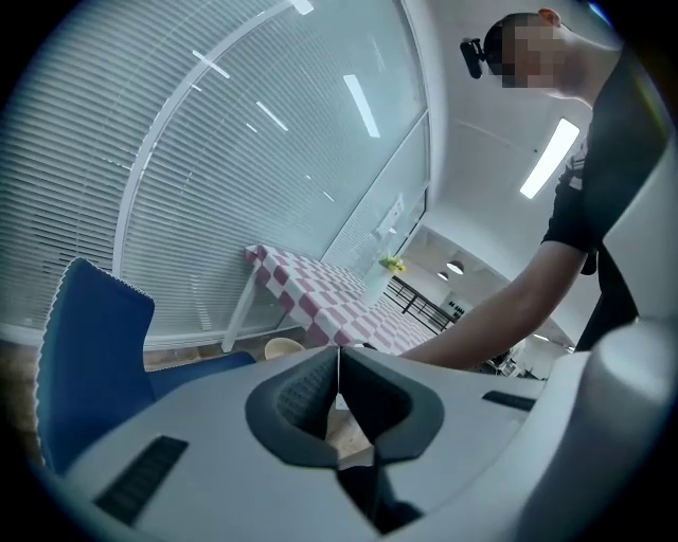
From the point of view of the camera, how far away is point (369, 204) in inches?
50.72

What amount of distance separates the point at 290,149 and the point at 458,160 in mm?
3234

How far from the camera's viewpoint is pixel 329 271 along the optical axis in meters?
1.132

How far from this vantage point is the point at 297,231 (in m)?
0.905

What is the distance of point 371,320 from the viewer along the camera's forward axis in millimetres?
747

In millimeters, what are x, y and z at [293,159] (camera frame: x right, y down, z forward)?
(-215, -498, 629)

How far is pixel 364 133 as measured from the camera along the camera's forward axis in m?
0.800

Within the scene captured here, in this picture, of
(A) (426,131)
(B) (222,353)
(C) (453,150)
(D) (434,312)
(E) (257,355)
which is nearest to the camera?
(B) (222,353)

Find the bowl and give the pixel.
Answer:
(284,348)

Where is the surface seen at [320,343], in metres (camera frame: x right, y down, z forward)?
(-0.071, 0.260, 0.516)

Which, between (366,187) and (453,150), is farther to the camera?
(453,150)

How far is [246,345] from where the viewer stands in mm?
1048

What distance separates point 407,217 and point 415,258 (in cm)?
244.7

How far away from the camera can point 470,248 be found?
2484 mm

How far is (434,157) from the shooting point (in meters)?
1.635

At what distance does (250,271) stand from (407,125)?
63.49 inches

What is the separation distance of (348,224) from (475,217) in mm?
2898

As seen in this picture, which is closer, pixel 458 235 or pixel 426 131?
pixel 426 131
